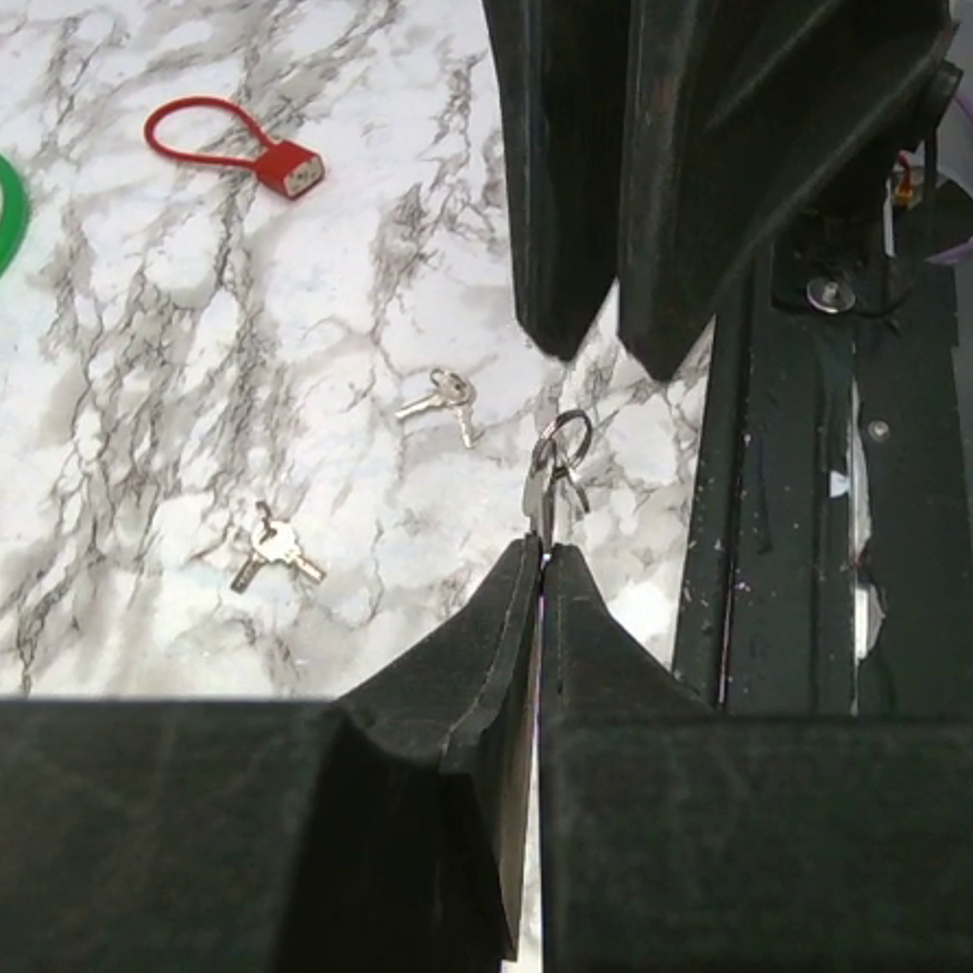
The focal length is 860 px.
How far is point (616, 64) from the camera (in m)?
0.144
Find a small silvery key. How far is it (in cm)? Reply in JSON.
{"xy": [273, 537], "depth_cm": 43.7}
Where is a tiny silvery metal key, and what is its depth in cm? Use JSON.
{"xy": [452, 393], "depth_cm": 48.5}
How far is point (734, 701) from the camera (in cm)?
40.5
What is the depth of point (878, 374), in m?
0.501
